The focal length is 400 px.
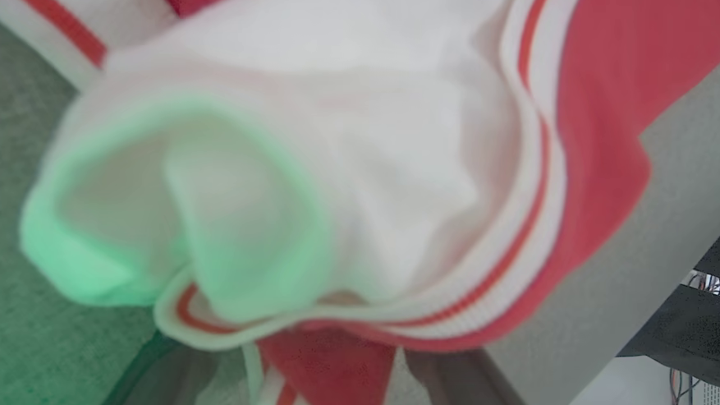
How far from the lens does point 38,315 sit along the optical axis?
0.063 m

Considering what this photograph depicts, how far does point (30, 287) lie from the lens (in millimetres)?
62

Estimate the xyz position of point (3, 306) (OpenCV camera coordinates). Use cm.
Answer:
(-5.9, 1.8, 6.0)

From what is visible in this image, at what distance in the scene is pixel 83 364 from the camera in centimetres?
7.1

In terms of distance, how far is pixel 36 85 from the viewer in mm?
58

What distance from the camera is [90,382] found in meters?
0.072

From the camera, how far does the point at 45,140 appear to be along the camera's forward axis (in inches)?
2.33

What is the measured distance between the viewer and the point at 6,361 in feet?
0.203

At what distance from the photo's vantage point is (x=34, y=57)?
0.189 feet

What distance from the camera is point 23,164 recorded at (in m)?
0.058
